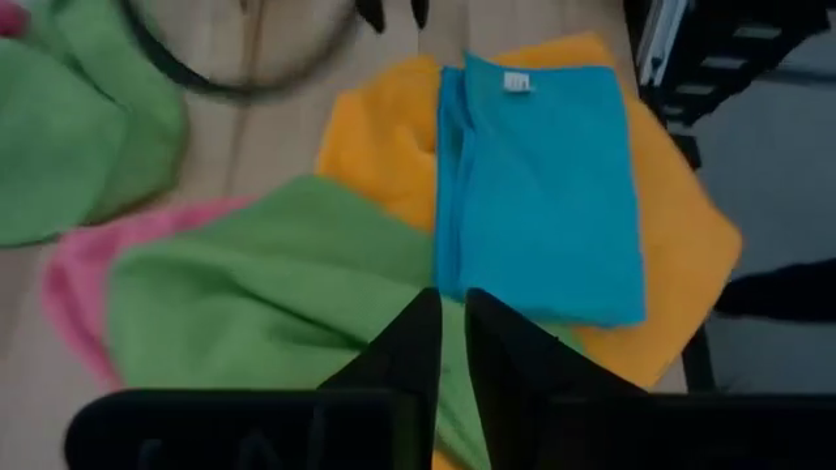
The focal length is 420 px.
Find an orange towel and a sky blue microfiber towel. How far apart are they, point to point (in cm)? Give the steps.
Orange towel: pixel (379, 145), depth: about 31.2 cm
Sky blue microfiber towel: pixel (538, 214), depth: about 29.3 cm
Difference across the image: about 12.4 cm
Depth difference = 31.2 - 29.3 = 1.9 cm
Straight-line distance = sqrt(difference across the image^2 + depth difference^2) = sqrt(12.4^2 + 1.9^2) = 12.5 cm
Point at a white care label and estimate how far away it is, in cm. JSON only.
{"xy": [517, 80], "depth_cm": 32.7}
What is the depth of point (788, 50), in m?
0.449
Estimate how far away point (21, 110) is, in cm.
28.5
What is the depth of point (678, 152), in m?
0.336
